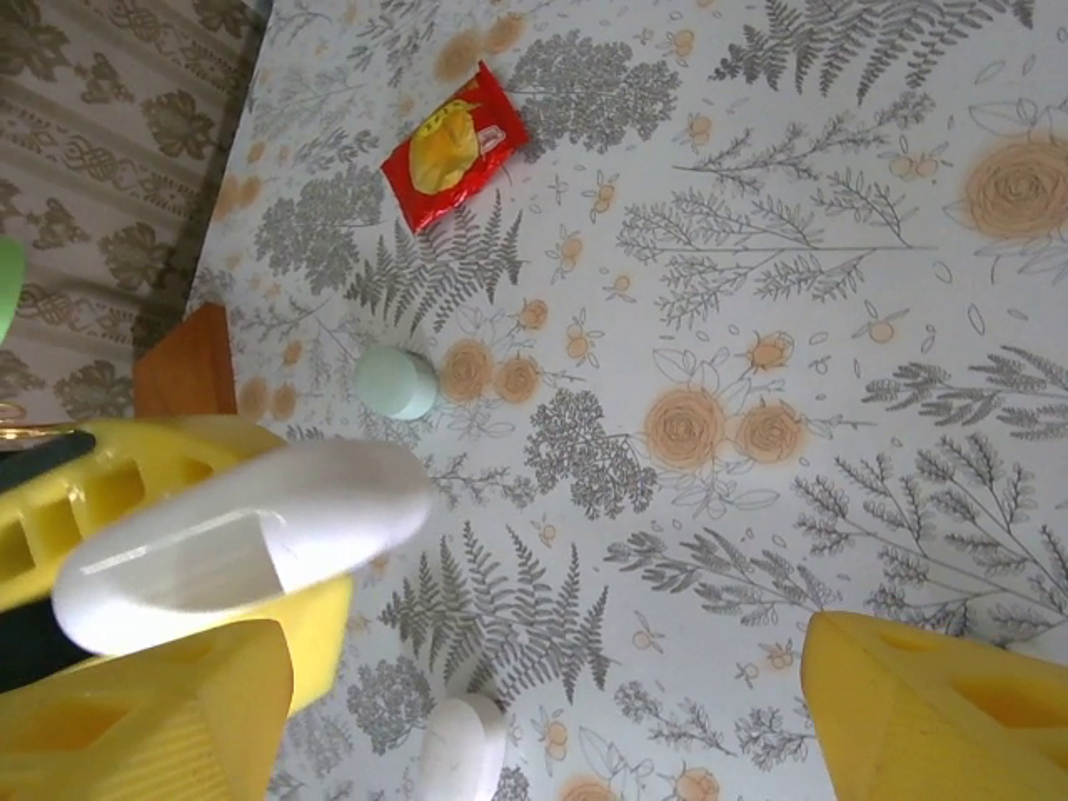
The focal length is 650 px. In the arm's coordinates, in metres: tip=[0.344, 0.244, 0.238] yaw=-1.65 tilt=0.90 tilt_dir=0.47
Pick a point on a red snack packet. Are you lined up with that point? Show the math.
Red snack packet: at (453, 146)
Going straight down, the gripper lands at: (830, 608)
Offset right in the image ≈ -0.188 m
Offset up in the image ≈ 0.291 m
Image right, in the arm's axes = (cos(yaw), sin(yaw)) = (cos(-1.65), sin(-1.65)) = (-0.079, -0.997)
Image up, in the arm's axes = (-sin(yaw), cos(yaw)) = (0.997, -0.079)
Move = offset right × image right + offset up × image up = -0.188 × (-0.079, -0.997) + 0.291 × (0.997, -0.079) = (0.305, 0.164) m
Goal = tip + move = (0.344, 0.244) + (0.305, 0.164) = (0.649, 0.408) m
Distance to move = √(0.305² + 0.164²) = 0.346 m
Lined up (within 0.02 m)? 0.346 ≥ 0.02, so no
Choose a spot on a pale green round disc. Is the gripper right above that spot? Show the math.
Pale green round disc: at (397, 382)
Going straight down, the gripper lands at: (830, 608)
Offset right in the image ≈ -0.224 m
Offset up in the image ≈ 0.134 m
Image right, in the arm's axes = (cos(yaw), sin(yaw)) = (cos(-1.65), sin(-1.65)) = (-0.079, -0.997)
Image up, in the arm's axes = (-sin(yaw), cos(yaw)) = (0.997, -0.079)
Move = offset right × image right + offset up × image up = -0.224 × (-0.079, -0.997) + 0.134 × (0.997, -0.079) = (0.151, 0.213) m
Goal = tip + move = (0.344, 0.244) + (0.151, 0.213) = (0.495, 0.457) m
Distance to move = √(0.151² + 0.213²) = 0.261 m
Lined up (within 0.02 m)? 0.261 ≥ 0.02, so no
